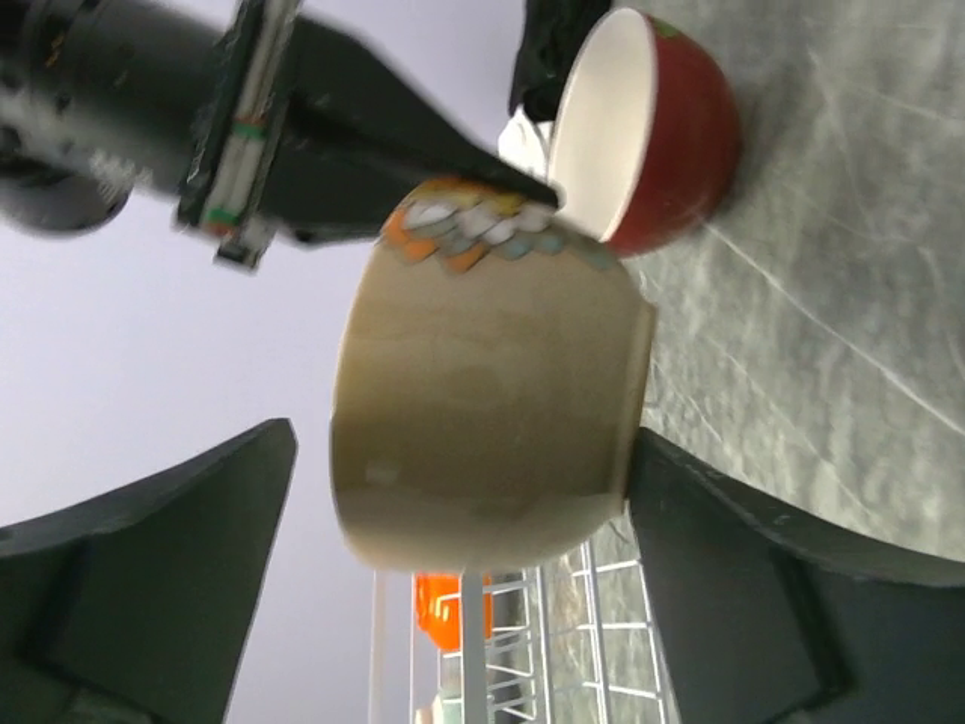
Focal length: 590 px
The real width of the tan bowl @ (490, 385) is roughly 67 mm.
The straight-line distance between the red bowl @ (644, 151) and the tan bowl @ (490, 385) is 158 mm.
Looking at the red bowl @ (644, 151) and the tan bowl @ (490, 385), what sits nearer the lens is the tan bowl.
